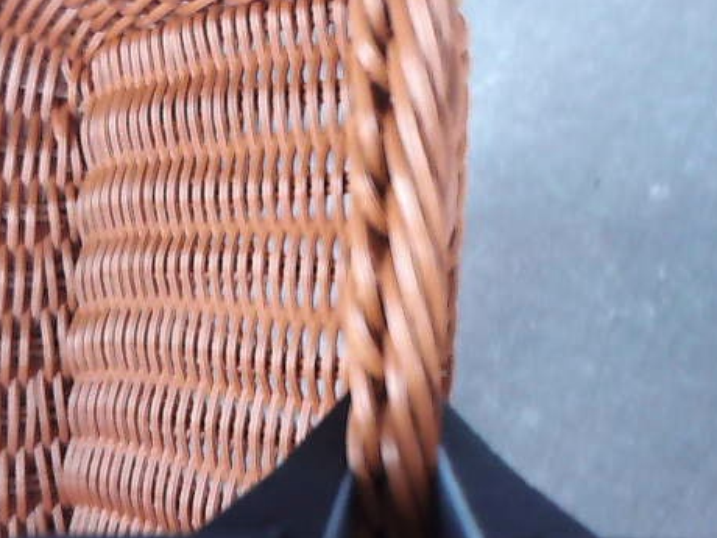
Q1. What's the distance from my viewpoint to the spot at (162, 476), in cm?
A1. 20.7 centimeters

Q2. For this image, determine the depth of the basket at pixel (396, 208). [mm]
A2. 96 millimeters

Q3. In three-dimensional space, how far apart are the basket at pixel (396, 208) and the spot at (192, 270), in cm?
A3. 12.6 centimeters

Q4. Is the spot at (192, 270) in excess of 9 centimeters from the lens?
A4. yes

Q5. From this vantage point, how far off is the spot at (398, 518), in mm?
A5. 90 millimeters

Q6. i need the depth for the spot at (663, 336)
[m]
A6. 0.416 meters

